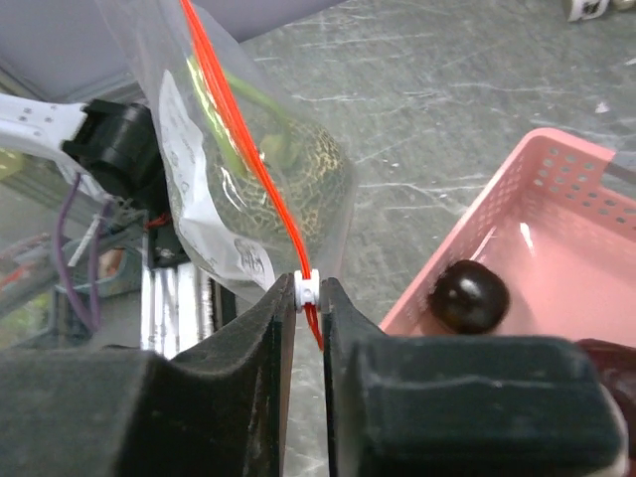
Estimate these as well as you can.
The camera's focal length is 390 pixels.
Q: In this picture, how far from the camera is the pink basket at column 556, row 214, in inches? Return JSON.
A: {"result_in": 14.7}
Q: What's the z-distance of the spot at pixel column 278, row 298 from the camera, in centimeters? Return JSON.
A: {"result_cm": 11.3}
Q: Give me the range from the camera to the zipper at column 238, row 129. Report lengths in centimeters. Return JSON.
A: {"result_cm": 16.3}
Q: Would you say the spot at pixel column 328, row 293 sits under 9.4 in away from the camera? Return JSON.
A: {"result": true}
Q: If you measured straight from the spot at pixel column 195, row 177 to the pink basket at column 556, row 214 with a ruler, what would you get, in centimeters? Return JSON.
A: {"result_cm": 34.1}
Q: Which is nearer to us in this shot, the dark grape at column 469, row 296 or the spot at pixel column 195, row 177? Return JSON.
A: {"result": "spot at pixel column 195, row 177"}
